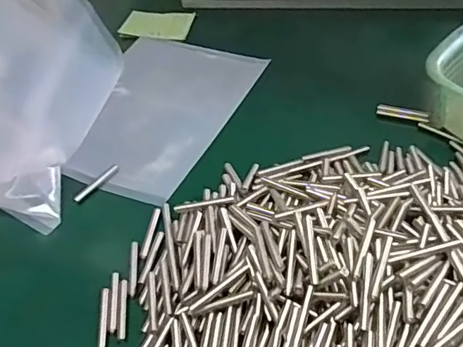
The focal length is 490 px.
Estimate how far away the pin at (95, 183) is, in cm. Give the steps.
Edges: (74, 201), (118, 167)
True size ≈ 5.9 cm
Size in the image = √((118 − 74)² + (201 − 167)²) = 56 px
Depth = focal length × true size ÷ size in the image = 490 × 5.9 ÷ 56 = 51.6 cm
